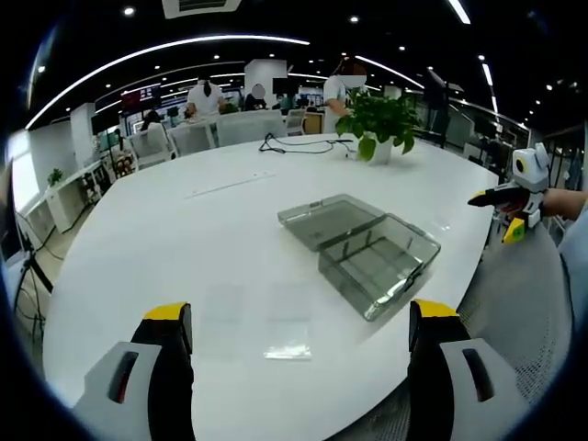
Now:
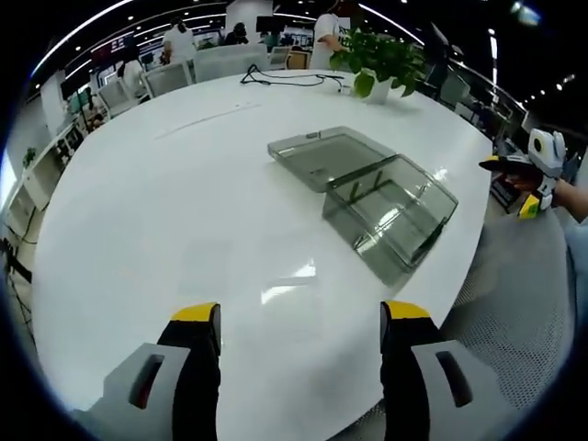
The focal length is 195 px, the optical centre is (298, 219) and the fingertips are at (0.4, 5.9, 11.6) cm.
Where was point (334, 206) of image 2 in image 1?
[326, 262]
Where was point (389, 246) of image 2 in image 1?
[373, 291]
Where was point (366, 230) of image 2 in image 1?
[351, 280]
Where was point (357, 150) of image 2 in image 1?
[353, 213]
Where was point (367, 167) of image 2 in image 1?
[356, 228]
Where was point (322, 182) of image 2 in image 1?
[316, 243]
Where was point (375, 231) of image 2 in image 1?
[362, 281]
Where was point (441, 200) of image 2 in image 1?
[426, 248]
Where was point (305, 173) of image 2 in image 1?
[305, 236]
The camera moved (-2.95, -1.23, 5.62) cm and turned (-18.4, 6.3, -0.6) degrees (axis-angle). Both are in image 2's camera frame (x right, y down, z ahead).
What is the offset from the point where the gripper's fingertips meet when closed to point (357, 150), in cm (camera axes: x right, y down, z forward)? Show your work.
In image 1: (353, 213)
Lens distortion: too large to triangulate
Estimated depth ≈ 27.8 cm
Right of the camera ≈ 9.2 cm
Down from the camera ≈ -10.7 cm
Offset = (right, down, depth) − fingertips = (9.2, -10.7, 27.8) − (0.4, 5.9, 11.6) = (8.8, -16.6, 16.2) cm
Between the fingers? no
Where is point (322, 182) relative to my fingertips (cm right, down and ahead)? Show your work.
In image 1: (316, 243)
Lens distortion: small
With the camera's turn undone = (316, 243) rotated by (18.4, -6.3, 0.6) degrees = (294, 180)
Shift in x = 294 − 322 = -28 px
Pixels from centre = 294 − 298 = -4 px
Depth = (focal length × move right − pixels from centre × move ahead) / shift = (195 × (-2.95) − (-4) × 5.62) / (-28) = (-575.25 − (-22.48)) / (-28) = -552.77 / (-28) = 19.7 cm
Right of the camera = (x − centre x) × depth / focal length = (322 − 298) × 19.7 / 195 = 2.4 cm
Down from the camera = (y − centre y) × depth / focal length = (182 − 219) × 19.7 / 195 = -3.7 cm
Offset = (right, down, depth) − fingertips = (2.4, -3.7, 19.7) − (0.4, 5.9, 11.6) = (2.0, -9.6, 8.1) cm
Between the fingers? no
